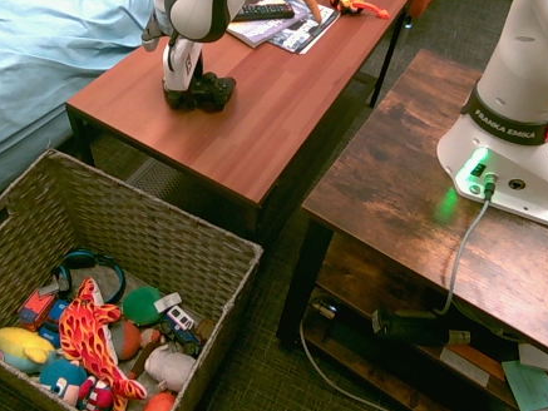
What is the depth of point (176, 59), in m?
0.82
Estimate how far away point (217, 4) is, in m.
0.68
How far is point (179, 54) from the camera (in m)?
0.82
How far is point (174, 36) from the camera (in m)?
0.83
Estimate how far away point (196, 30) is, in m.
0.71
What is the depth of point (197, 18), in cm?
69.8
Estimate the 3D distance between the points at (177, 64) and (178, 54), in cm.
1.7
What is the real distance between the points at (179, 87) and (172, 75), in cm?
2.5
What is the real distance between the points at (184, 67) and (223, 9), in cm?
18.2
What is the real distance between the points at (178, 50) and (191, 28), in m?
0.12
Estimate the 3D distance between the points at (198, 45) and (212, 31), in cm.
21.4
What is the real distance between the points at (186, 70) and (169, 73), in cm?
3.0
